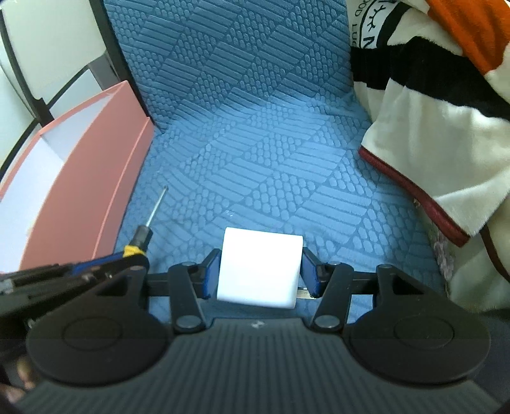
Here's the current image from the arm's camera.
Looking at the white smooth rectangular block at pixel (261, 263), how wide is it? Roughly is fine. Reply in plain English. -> The width of the white smooth rectangular block at pixel (261, 263) is 44 millimetres.
